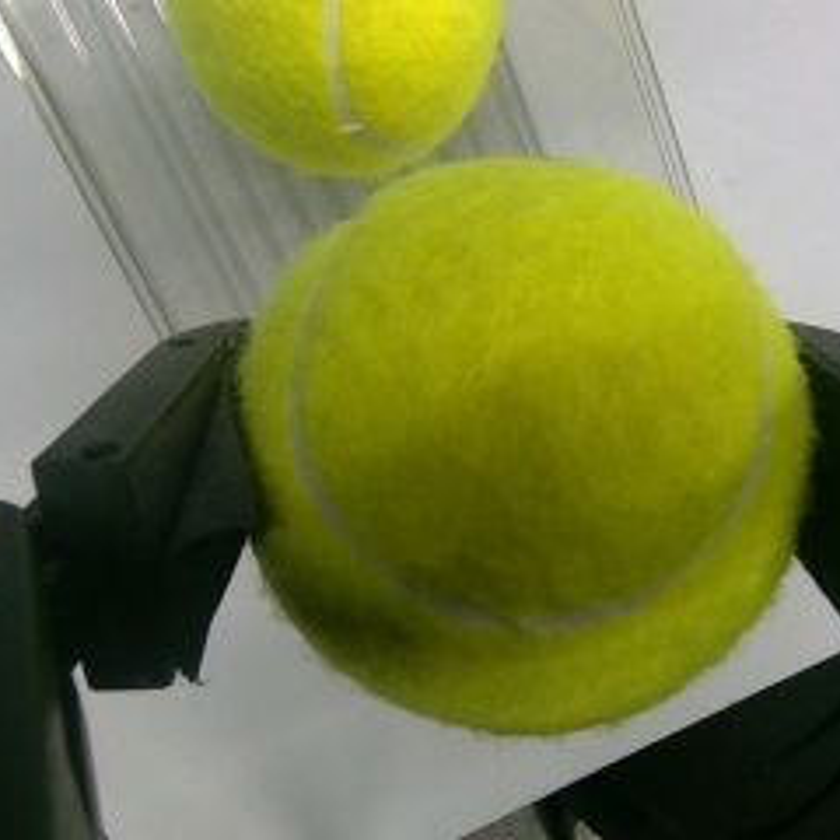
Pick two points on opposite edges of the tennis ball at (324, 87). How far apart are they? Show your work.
True span ~ 5.6 cm
Edge pixels: (197, 87), (481, 87)
Apparent span = 481 - 197 = 284 px
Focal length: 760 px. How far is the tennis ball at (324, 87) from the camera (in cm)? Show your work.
Distance from the camera = focal length * true span / apparent span = 760 * 5.6 / 284 = 15.0 cm
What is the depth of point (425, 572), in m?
0.072
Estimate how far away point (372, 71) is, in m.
0.138
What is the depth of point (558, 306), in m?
0.067
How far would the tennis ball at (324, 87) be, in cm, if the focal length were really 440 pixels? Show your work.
Distance from the camera = focal length * true span / apparent span = 440 * 5.6 / 284 = 8.7 cm
